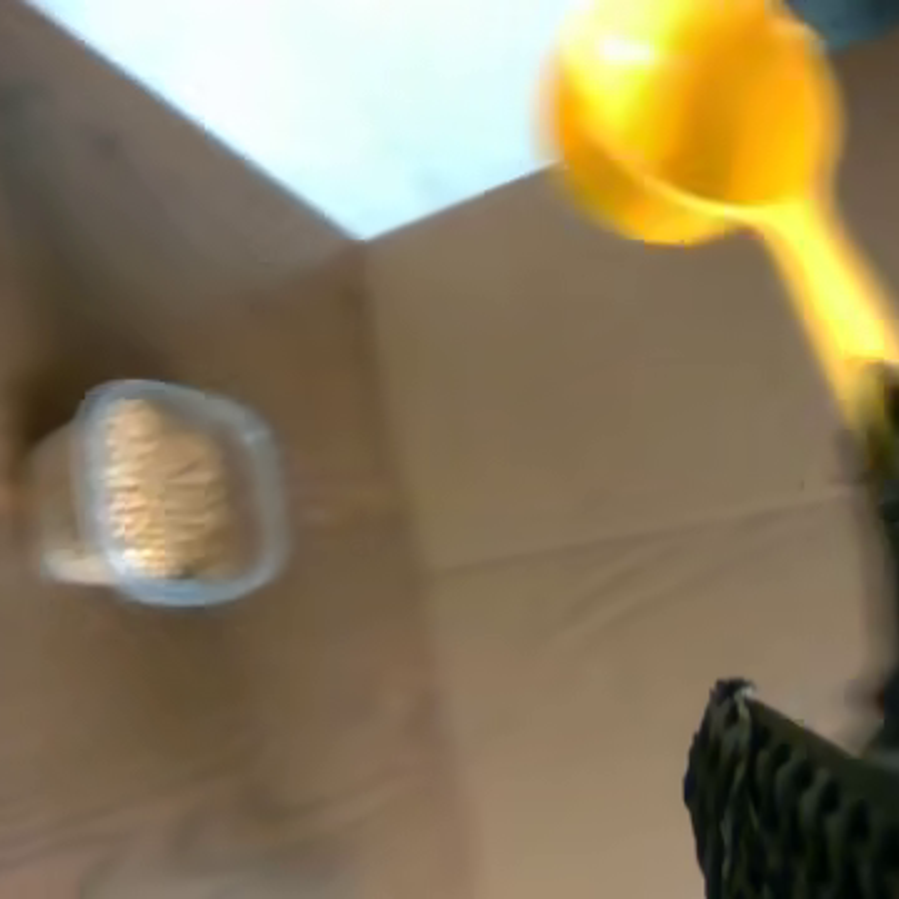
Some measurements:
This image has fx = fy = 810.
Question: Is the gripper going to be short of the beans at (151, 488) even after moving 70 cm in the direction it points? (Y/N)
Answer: N

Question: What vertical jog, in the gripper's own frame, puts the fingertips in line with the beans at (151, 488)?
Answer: 14.4 cm down

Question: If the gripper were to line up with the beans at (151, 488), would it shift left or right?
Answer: left

